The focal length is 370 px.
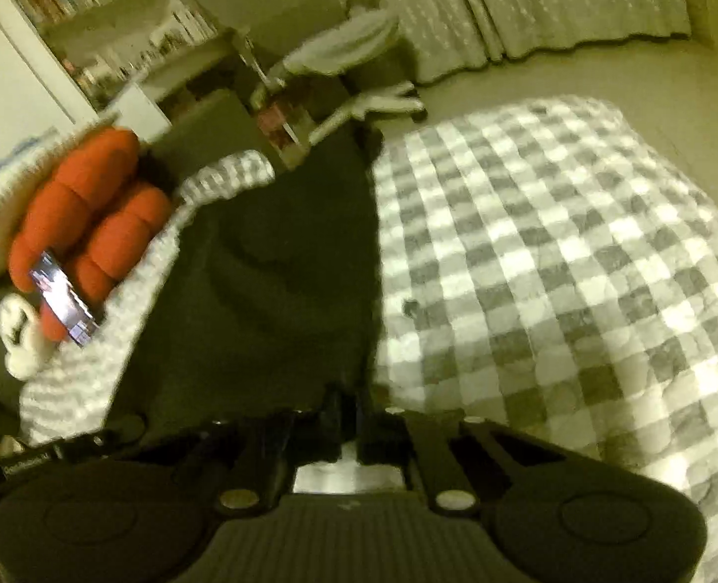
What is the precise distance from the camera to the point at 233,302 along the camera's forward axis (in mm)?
240

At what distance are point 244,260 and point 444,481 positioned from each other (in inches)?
9.23

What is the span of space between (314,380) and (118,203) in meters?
0.568

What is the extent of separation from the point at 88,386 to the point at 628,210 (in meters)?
0.512

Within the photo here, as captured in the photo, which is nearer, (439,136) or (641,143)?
(641,143)

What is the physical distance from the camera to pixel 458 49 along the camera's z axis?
1.369 m

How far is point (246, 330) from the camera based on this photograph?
22.1 centimetres

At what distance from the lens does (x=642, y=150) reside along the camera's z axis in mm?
188

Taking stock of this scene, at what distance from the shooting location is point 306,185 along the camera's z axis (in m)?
0.307

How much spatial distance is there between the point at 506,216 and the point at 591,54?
1703 mm

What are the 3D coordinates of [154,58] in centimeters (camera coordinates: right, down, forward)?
(-97.5, -114.6, 131.1)

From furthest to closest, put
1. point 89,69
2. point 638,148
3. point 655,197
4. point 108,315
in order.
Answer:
point 89,69
point 108,315
point 638,148
point 655,197

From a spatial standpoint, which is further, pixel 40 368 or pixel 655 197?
pixel 40 368

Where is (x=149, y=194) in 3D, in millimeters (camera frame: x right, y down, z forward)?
(-369, -176, 561)

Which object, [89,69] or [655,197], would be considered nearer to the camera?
[655,197]

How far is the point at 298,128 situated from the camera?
1.743m

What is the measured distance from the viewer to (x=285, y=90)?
1.627 metres

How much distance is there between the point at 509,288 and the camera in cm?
17.0

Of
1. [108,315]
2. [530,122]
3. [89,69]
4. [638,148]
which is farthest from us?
[89,69]

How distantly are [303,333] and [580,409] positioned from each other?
0.145 meters

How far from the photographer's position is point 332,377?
0.165 m

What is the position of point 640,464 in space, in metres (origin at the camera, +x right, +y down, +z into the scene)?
(0.101, 0.060, 0.091)

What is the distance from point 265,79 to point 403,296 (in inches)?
57.41
